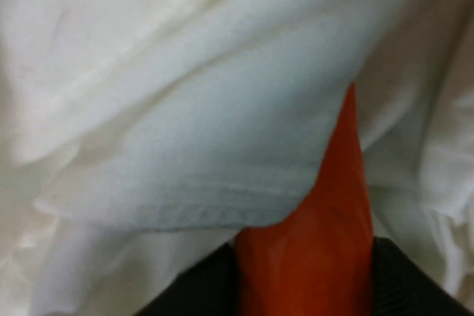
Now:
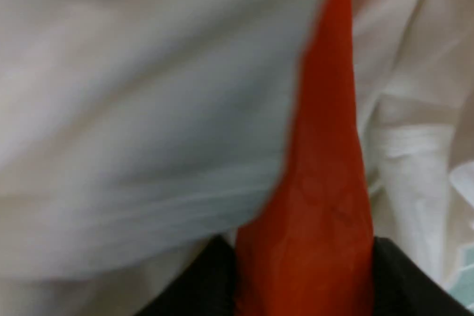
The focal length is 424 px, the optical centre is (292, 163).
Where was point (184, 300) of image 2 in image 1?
on the gripper
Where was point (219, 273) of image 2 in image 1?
on the gripper
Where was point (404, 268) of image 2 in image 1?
on the gripper
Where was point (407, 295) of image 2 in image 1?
on the gripper
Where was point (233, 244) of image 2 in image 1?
on the gripper
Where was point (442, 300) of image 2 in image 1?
on the gripper
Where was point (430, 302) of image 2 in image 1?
on the gripper
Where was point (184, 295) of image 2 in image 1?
on the gripper
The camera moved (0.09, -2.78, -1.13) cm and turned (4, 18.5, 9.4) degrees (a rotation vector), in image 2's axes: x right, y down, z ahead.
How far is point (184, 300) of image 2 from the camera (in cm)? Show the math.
Match in image 1: it moves with the camera, so can't triangulate
Estimated depth ~ 8.3 cm
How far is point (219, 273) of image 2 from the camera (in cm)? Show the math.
Match in image 1: it moves with the camera, so can't triangulate
Estimated depth ~ 9.6 cm
